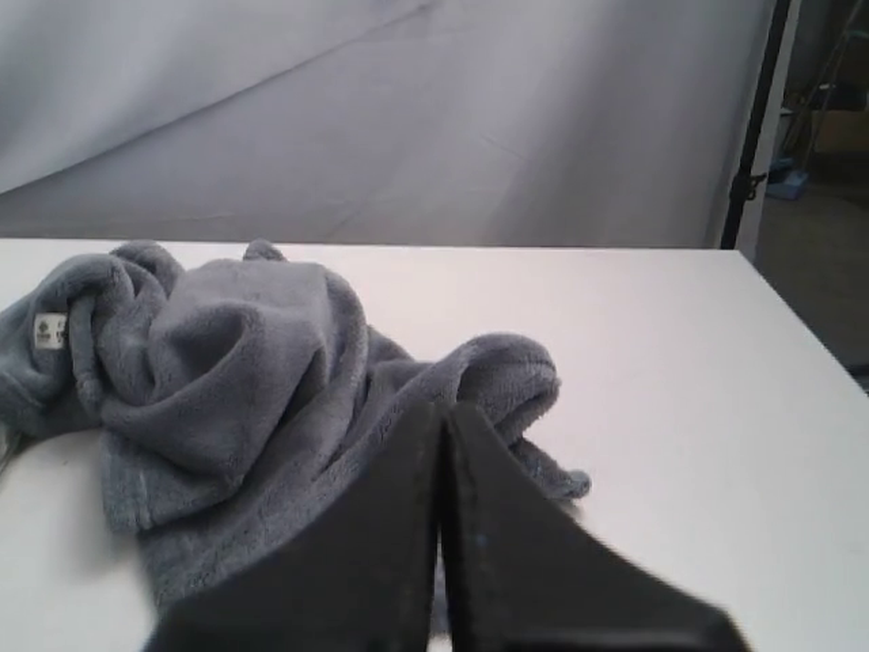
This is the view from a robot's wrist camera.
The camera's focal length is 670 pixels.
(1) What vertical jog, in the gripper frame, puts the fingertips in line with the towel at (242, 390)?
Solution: 100 mm down
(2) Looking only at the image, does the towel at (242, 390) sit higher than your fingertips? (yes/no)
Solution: yes
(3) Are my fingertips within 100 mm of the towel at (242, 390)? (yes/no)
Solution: no
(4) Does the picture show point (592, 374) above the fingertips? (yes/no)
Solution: yes
